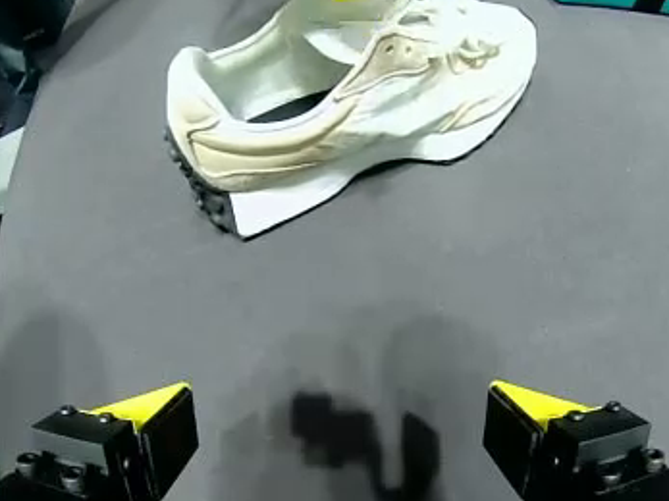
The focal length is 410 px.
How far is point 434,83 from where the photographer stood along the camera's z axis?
223 millimetres

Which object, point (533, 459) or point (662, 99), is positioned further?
point (662, 99)

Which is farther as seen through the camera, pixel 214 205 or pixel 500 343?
pixel 214 205

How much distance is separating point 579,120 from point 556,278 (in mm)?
150

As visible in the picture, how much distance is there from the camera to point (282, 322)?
252 millimetres

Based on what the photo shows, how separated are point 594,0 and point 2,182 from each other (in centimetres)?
101.5

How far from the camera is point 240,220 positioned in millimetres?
270

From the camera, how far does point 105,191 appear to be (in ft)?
0.99

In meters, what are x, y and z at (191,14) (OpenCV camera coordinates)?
(-0.160, -0.262, 0.382)

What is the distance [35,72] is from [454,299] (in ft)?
4.40

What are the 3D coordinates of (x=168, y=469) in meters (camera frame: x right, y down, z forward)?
(-0.042, 0.055, 0.086)

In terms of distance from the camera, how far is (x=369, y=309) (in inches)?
9.88

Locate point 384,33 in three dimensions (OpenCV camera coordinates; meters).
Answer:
(0.025, -0.110, 0.186)

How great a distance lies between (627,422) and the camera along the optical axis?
0.06 m

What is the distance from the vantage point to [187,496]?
21.4 centimetres

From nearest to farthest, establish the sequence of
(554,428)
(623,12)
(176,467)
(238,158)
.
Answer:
(554,428)
(176,467)
(238,158)
(623,12)

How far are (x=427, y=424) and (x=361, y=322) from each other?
75 millimetres

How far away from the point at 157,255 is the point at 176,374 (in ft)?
0.29

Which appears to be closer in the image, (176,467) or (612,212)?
(176,467)

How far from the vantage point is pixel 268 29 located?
0.23m

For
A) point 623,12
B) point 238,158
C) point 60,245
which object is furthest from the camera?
point 623,12

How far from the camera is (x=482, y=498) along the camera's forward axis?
0.20m

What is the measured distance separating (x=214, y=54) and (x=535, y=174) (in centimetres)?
23.8
